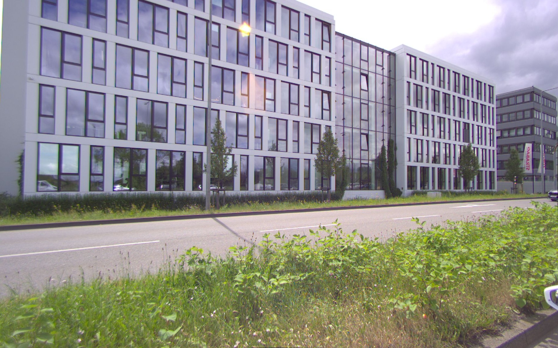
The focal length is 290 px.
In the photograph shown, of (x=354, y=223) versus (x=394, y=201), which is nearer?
(x=354, y=223)

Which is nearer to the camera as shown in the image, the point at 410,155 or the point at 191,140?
the point at 191,140

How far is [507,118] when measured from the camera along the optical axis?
66.5 meters

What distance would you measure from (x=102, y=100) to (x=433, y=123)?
3941cm

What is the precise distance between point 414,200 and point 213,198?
14.3 m

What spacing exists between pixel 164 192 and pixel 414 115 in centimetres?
3246

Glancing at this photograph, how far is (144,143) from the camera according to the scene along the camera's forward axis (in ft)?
68.3

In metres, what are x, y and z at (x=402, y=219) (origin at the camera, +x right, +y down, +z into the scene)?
(4.40, 1.51, 10.41)

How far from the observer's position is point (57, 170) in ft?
59.9

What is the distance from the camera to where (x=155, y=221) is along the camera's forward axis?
9268 millimetres

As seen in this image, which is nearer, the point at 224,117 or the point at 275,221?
the point at 275,221

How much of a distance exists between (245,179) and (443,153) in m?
31.5

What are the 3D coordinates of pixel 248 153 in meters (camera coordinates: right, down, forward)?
(-2.88, -1.87, 25.09)

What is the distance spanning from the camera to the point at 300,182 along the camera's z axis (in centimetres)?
2794

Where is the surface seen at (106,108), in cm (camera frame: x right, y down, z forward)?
(-1196, -446, 1963)

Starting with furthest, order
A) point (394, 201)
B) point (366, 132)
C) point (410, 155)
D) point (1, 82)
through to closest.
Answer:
point (410, 155) > point (366, 132) > point (1, 82) > point (394, 201)

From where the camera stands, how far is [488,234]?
5.37m

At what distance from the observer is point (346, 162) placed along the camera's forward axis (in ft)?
124

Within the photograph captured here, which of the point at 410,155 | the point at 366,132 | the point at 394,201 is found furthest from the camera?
the point at 410,155

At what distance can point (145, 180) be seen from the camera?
20833 mm

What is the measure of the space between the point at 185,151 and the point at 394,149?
88.5 ft

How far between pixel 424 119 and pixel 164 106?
3390 cm

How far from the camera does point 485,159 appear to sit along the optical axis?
47769 mm
